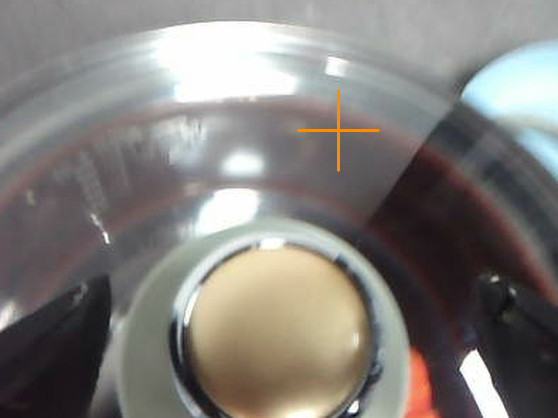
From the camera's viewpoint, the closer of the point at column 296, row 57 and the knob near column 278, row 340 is the knob near column 278, row 340.
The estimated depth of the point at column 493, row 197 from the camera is twenty-three centimetres.
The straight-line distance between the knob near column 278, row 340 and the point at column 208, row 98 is twelve centimetres.
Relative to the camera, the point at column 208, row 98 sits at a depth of twenty-four centimetres.
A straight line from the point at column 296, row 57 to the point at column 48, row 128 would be nine centimetres long.
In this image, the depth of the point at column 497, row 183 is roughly twenty-three centimetres.
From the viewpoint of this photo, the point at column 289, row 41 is twenty-three centimetres away.
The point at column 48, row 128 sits twenty-two centimetres from the camera.
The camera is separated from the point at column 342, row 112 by twenty-four centimetres.
